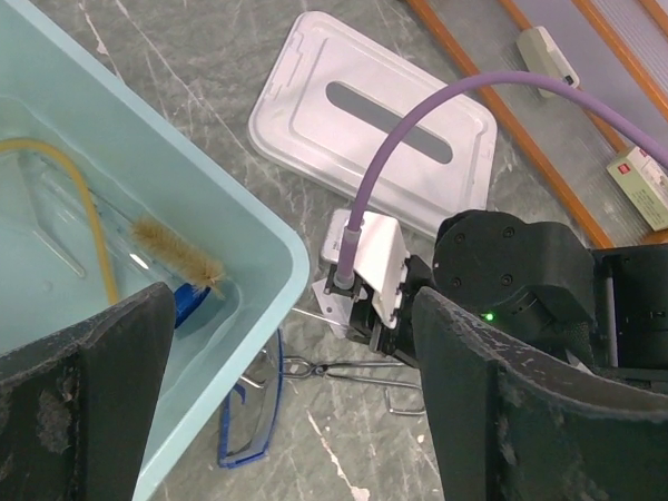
### Were this image turned on its side clockwise, would the tubing at <22, 144> be shown below or above the small brush at <164, 244>?
above

### Suppose a robot labels objects in order along a horizontal pass, and the small brush at <164, 244> gets an earlier label than the tubing at <22, 144>. Did it start at the right or left?
right

### Suppose the photo is turned upside down. Does the tubing at <22, 144> end up nearer the top than the small brush at <164, 244>?
no

